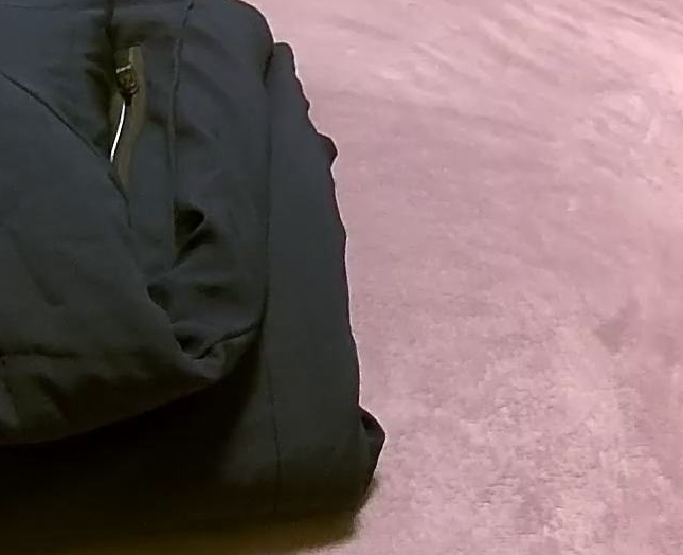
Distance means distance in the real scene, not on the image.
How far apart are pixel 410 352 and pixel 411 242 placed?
0.243ft

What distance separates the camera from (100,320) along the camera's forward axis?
0.729 feet

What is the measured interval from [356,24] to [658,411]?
359mm

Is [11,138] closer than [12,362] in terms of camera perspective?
No

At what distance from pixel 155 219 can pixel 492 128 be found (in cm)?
29.4

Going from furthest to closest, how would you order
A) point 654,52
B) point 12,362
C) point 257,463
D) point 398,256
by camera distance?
1. point 654,52
2. point 398,256
3. point 257,463
4. point 12,362

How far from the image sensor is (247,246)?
26.1 centimetres

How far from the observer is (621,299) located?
39.4 cm

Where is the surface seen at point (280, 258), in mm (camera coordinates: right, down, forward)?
(-22, -7, 285)

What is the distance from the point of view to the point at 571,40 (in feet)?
1.959

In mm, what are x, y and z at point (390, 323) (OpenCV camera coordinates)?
(23, 21, 365)

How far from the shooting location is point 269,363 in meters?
0.261

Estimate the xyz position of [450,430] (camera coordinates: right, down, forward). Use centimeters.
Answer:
(4.7, 6.3, 32.7)

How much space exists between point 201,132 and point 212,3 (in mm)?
149

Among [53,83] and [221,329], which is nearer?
[221,329]

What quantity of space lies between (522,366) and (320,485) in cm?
13.0

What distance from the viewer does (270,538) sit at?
11.05 inches

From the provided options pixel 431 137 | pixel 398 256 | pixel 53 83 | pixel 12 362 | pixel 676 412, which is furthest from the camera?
pixel 431 137

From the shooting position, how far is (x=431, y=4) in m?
0.612

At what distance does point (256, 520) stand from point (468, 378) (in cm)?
11.8

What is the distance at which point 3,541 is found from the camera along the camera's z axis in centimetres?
24.9

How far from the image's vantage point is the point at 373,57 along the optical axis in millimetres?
540

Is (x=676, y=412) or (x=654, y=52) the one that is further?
(x=654, y=52)
